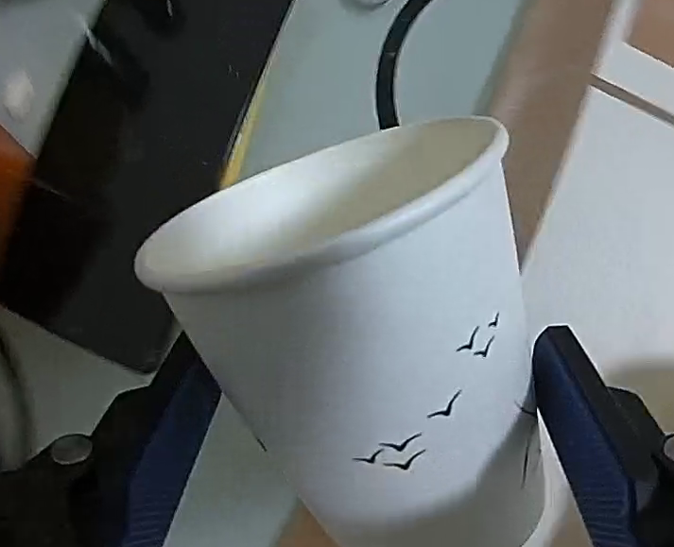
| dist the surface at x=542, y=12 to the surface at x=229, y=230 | 16.7 centimetres. |
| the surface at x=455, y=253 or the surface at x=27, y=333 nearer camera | The surface at x=455, y=253. |
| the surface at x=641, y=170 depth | 20.2 centimetres. |
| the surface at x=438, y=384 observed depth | 8.6 centimetres. |
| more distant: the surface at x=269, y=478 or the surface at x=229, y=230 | The surface at x=269, y=478. |
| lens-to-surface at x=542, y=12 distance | 20.8 centimetres. |
